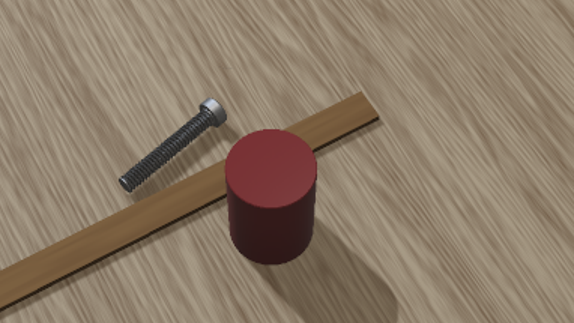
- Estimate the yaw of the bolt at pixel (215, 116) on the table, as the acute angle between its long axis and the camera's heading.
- 43°
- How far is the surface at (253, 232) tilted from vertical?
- 0°
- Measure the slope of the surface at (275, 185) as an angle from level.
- 0°
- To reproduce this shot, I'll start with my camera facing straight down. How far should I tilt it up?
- 31°
